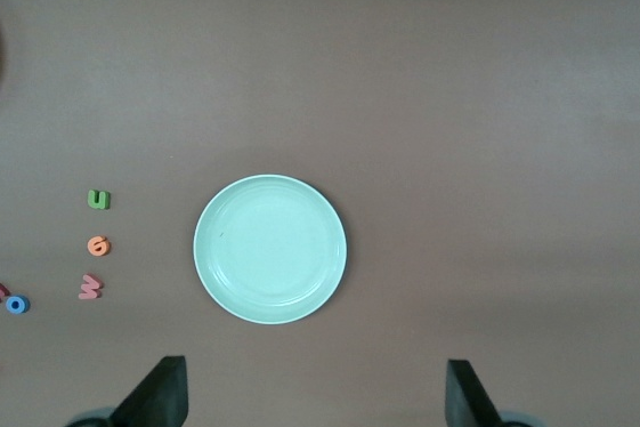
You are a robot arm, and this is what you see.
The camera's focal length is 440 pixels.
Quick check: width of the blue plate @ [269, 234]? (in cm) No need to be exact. From the image, the width of the blue plate @ [269, 234] is estimated at 20 centimeters.
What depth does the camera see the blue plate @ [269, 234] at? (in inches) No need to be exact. The estimated depth of the blue plate @ [269, 234] from the camera is 23 inches.
